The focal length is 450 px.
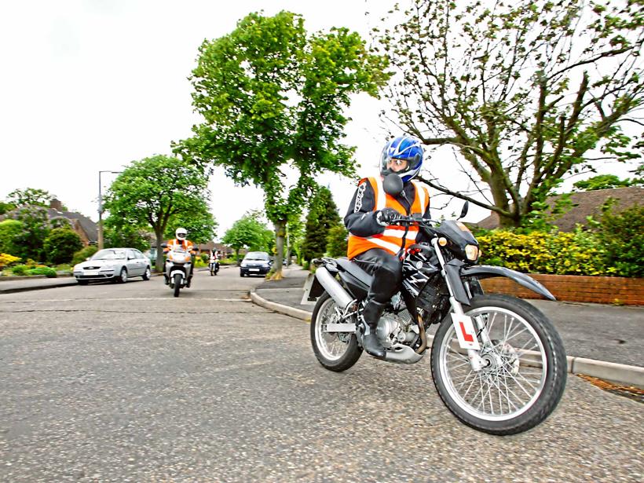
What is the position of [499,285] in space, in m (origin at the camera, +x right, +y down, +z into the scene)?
(4.05, 1.00, 10.22)

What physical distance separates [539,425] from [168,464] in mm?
2333

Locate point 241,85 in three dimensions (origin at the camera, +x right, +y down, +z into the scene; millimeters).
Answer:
(-3630, -7048, 20219)

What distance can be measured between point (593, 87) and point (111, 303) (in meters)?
12.8

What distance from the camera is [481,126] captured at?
40.9ft

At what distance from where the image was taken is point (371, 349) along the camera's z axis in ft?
11.5

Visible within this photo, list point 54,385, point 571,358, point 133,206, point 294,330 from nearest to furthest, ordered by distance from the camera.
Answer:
point 54,385, point 571,358, point 294,330, point 133,206

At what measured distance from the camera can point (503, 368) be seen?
2.74 m

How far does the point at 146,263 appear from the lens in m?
23.8

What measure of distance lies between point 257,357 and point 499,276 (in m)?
2.81

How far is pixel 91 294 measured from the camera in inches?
513

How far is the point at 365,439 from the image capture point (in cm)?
269

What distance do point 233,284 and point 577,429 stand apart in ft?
58.6

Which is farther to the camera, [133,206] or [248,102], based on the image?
[133,206]

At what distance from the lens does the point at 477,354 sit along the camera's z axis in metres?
2.82

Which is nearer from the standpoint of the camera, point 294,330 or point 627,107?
point 294,330

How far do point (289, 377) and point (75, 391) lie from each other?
1.73 m

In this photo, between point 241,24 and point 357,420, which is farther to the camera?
point 241,24

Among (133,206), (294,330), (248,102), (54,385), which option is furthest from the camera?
(133,206)

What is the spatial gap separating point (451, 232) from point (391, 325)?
0.92m

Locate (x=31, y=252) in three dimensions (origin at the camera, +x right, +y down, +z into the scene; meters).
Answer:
(-25.70, 0.97, 39.59)

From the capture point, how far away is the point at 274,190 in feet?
69.5

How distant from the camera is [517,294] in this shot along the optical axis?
968 centimetres
